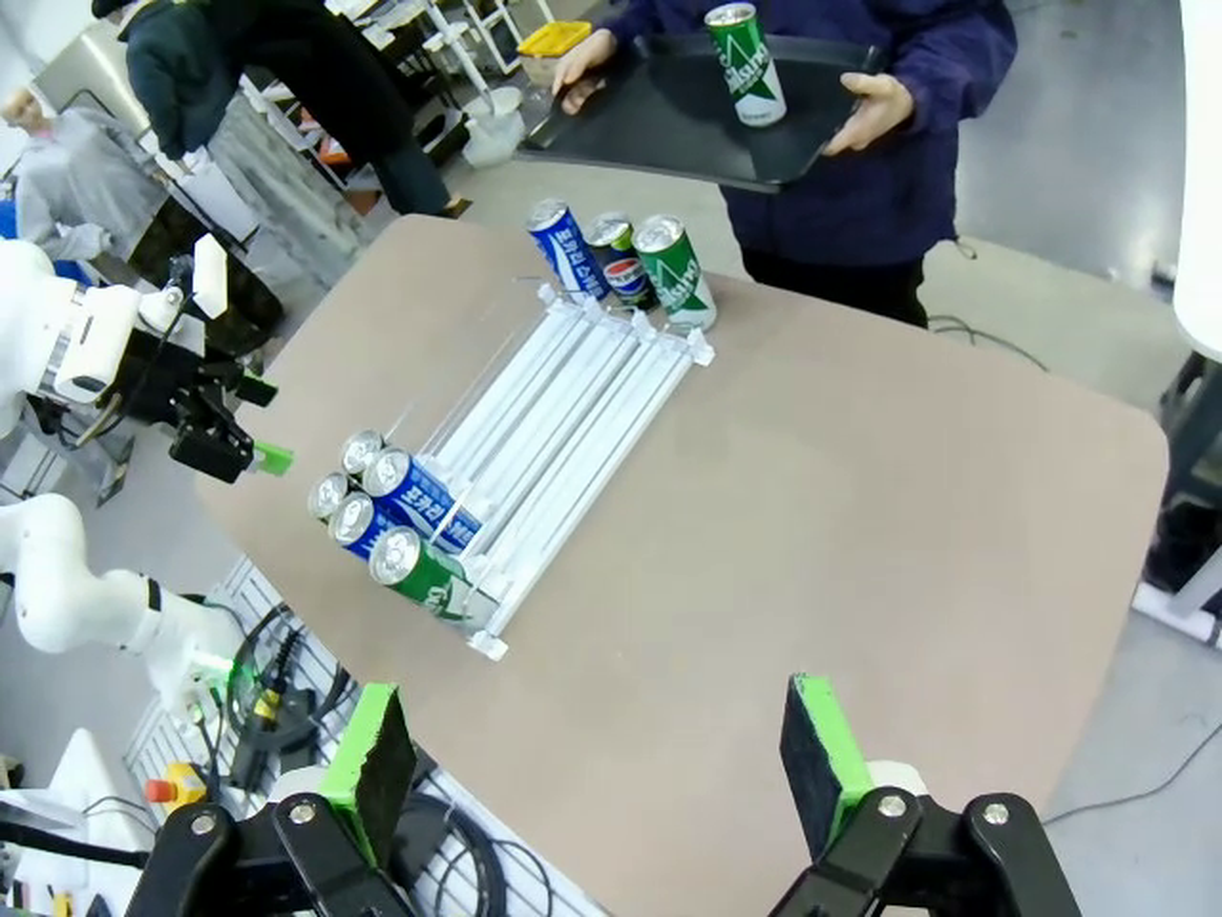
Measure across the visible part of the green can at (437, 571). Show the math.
Real size ≈ 4.7 cm
Endpoints: (420, 602), (447, 554)
Size in the image = √((447 - 420)² + (602 - 554)²) = 55 px
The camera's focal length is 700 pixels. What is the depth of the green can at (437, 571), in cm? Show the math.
Depth = focal length · real size / size in the image = 700 · 4.7 / 55 = 59.8 cm
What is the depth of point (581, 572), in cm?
64.6
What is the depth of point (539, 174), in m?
2.70
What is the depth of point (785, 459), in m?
0.62
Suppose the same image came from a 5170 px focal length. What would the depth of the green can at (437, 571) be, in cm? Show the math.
Depth = focal length · real size / size in the image = 5170 · 4.7 / 55 = 441.8 cm
